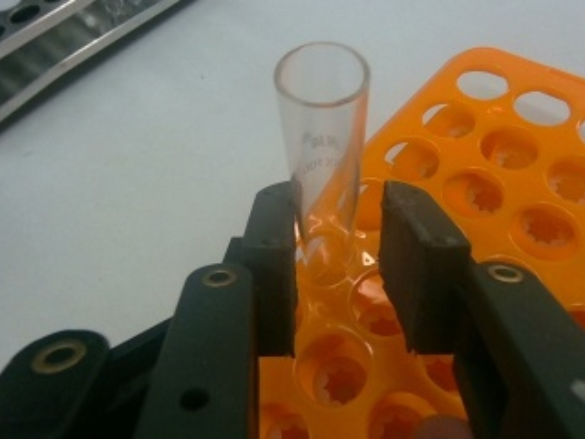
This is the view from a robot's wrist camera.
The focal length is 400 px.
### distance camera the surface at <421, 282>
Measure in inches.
2.9

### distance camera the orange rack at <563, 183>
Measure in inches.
4.7

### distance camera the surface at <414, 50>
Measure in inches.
9.1

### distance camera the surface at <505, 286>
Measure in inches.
2.6

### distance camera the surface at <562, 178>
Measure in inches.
4.7

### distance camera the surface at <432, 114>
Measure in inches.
5.7

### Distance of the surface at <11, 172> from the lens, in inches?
9.3

